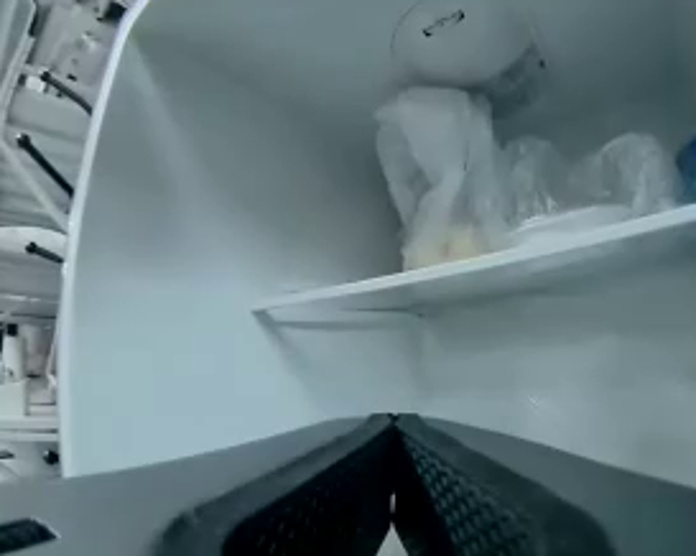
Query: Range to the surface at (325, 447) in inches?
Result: Roughly 3.8 inches.
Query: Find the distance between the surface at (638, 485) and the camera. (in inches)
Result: Roughly 2.6 inches.
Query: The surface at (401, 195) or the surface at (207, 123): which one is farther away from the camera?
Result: The surface at (401, 195).
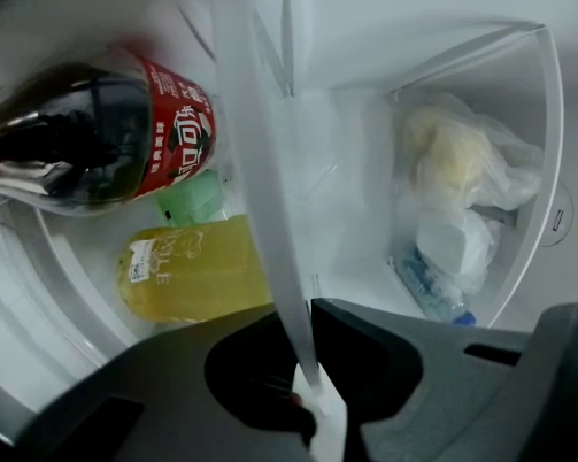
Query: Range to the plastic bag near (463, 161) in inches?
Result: Roughly 5.5 inches.
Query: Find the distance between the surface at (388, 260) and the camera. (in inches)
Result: Roughly 15.2 inches.
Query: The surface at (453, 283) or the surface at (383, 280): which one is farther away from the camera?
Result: The surface at (383, 280).
